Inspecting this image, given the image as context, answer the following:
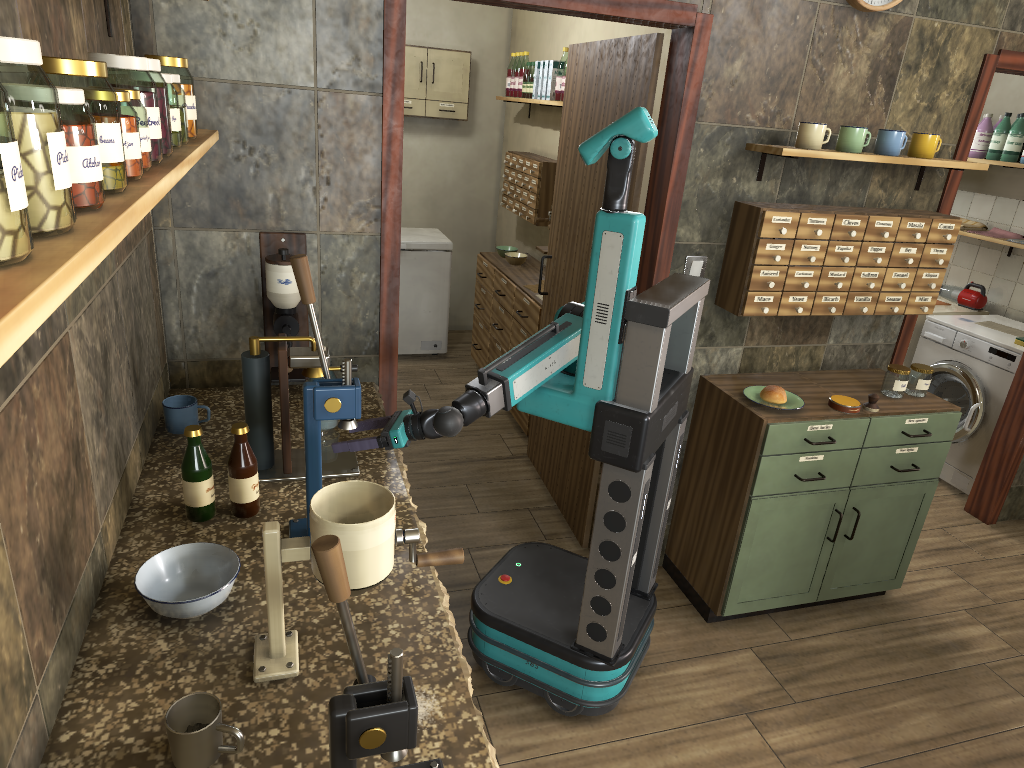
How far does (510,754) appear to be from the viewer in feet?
6.791

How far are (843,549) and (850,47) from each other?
5.843 ft

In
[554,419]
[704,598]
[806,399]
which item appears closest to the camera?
[554,419]

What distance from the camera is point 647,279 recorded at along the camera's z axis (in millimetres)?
2473

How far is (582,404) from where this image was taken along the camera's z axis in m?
1.853

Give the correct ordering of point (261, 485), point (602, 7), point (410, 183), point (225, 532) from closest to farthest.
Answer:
point (225, 532), point (261, 485), point (602, 7), point (410, 183)

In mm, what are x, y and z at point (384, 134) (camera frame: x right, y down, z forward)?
(-363, -711, 1995)

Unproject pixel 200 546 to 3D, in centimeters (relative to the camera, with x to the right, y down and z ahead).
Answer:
(-58.5, 30.5, 131.5)

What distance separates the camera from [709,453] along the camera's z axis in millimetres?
2621

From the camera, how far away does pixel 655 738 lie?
85.30 inches

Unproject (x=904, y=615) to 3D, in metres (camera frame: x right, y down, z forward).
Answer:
(1.582, 0.933, 2.823)

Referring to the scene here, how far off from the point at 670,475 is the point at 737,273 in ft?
2.495

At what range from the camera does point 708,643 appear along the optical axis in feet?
8.456

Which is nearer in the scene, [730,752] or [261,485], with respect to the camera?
[261,485]

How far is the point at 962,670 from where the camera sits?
2.558 metres

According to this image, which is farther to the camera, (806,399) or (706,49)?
(806,399)

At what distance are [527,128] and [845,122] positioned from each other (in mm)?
2669

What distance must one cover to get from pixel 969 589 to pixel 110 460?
330.1 centimetres

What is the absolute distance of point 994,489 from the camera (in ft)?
11.486

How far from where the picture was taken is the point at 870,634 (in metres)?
2.699

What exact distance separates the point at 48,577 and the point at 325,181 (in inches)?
52.05

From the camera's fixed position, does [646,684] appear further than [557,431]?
No

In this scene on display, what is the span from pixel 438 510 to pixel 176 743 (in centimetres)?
231.3
